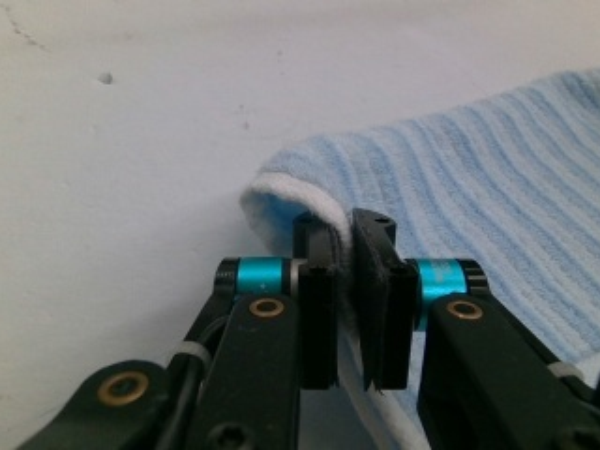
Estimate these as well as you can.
> Is the surface at (250,89) or is the surface at (503,402) the farther one from the camera?
[1] the surface at (250,89)
[2] the surface at (503,402)
[1] the surface at (250,89)
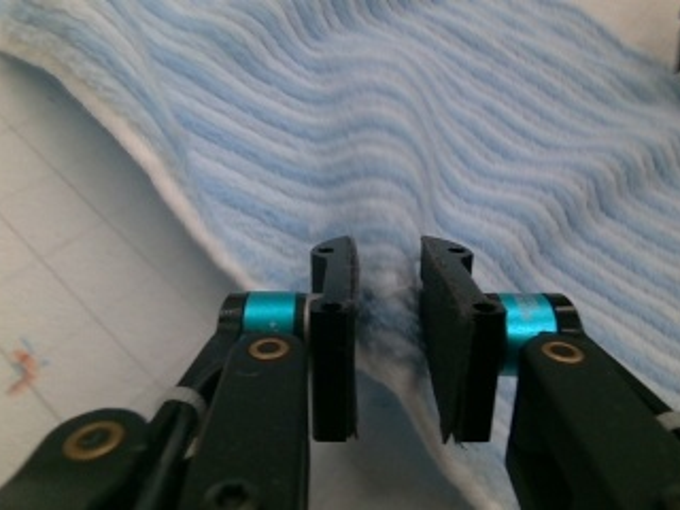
> Is the surface at (115,309) or is the surface at (13,151) the farther one from the camera?
[1] the surface at (13,151)
[2] the surface at (115,309)
[1] the surface at (13,151)
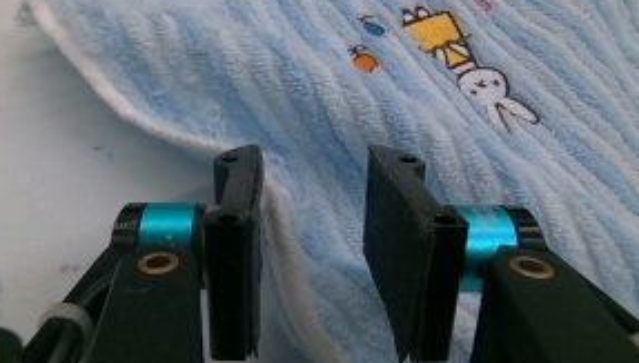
> Is the surface at (306,306) or is the surface at (130,261) the farther one from the camera?
[1] the surface at (306,306)
[2] the surface at (130,261)
[1] the surface at (306,306)
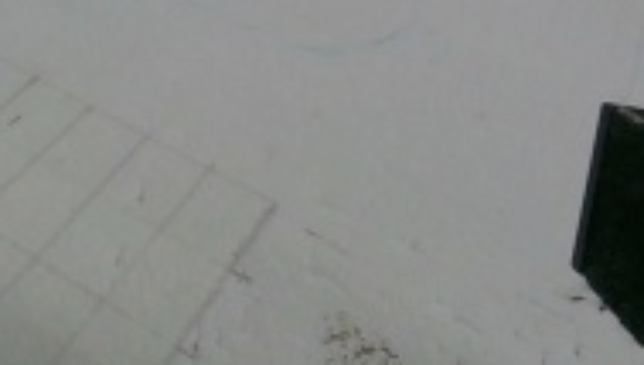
> Is the surface at (199,226) or is the surface at (80,5) the farther one from the camera?
[1] the surface at (199,226)
[2] the surface at (80,5)
[2] the surface at (80,5)
